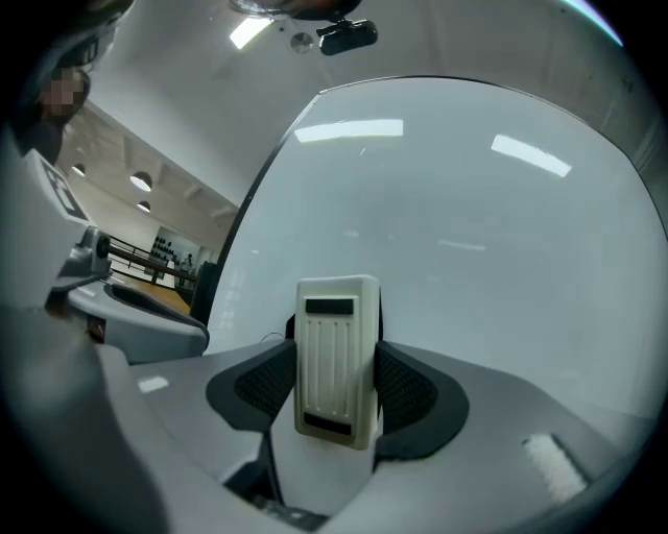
I'm trying to figure out if the surface at (297, 217) or the ribbed plastic eraser located at (336, 345) is closer to the camera. Which?

The ribbed plastic eraser located at (336, 345).

In the actual world, the ribbed plastic eraser located at (336, 345) is how far from the surface at (281, 319)?

79 millimeters.

Please compute the straight-line distance between the surface at (420, 195) and the surface at (423, 288).

87 millimeters.

